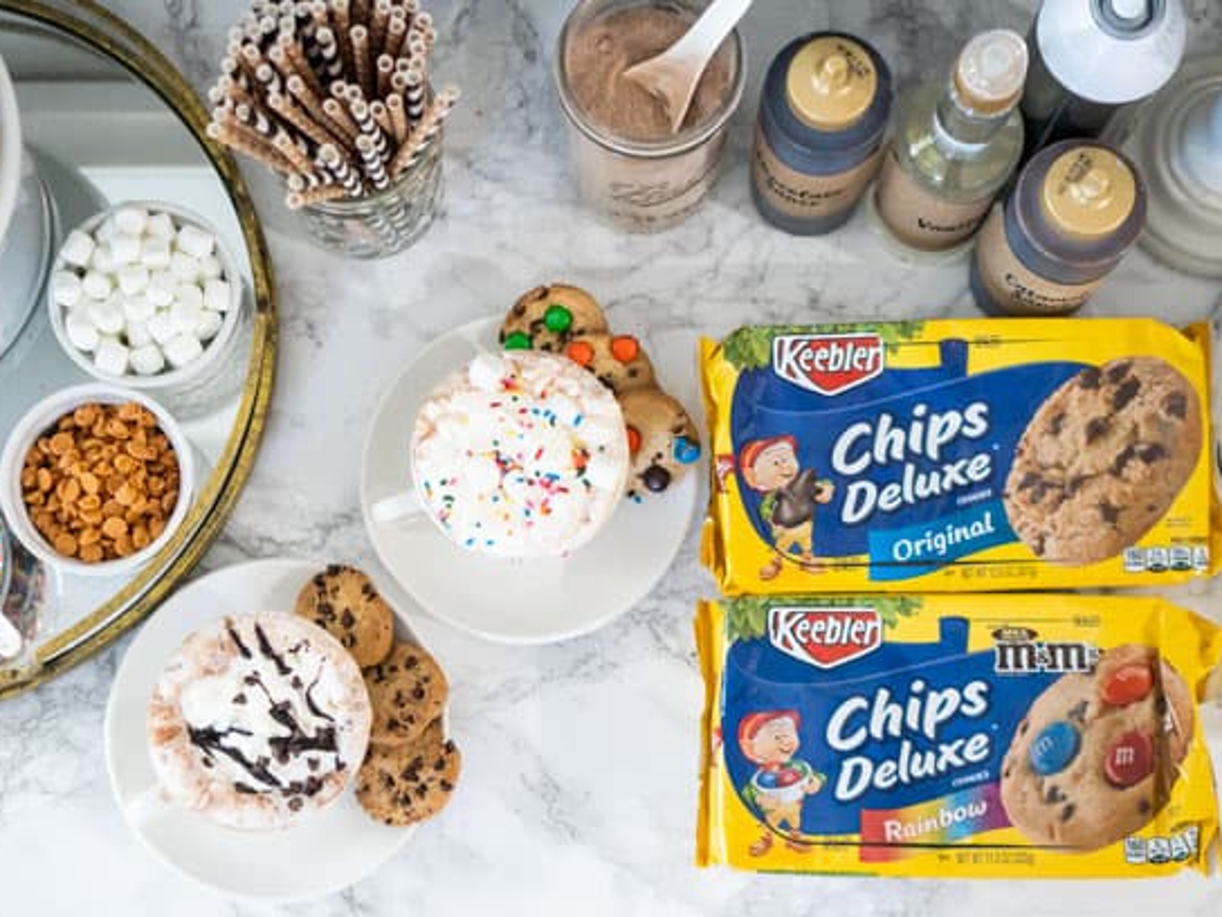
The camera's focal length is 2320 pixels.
(1) distance from camera to the glass bottle with label at (955, 147)?
Solution: Maybe 1.140 m.
(2) what is distance of the keebler cookie package at (962, 455) to the camera
Solution: It's roughly 1.158 m from the lens.
(3) Distance of the glass bottle with label at (955, 147) relative to the keebler cookie package at (962, 455)?
Solution: Estimated: 0.152 m.
(4) In three-dimensional space, how far apart are the glass jar at (3, 587) and the white plate at (214, 843)?
Solution: I'd say 0.171 m.
(5) What distance is the glass jar at (3, 587) from the camera at?
Solution: About 1.191 m.
(6) Roughly how far is pixel (423, 583) from pixel (1178, 729) in the actual scene?
Solution: About 0.385 m apart.
